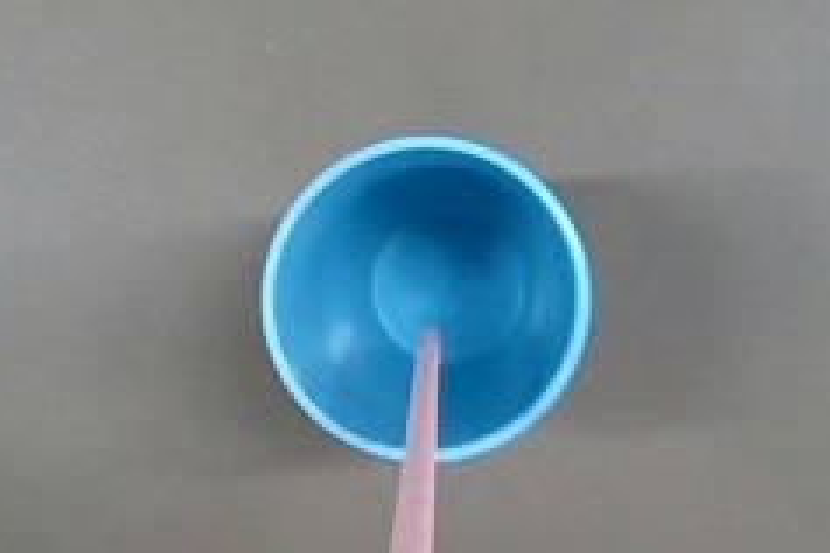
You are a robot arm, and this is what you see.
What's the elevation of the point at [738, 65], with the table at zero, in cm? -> approximately 0.0 cm
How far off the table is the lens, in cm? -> approximately 42.9 cm
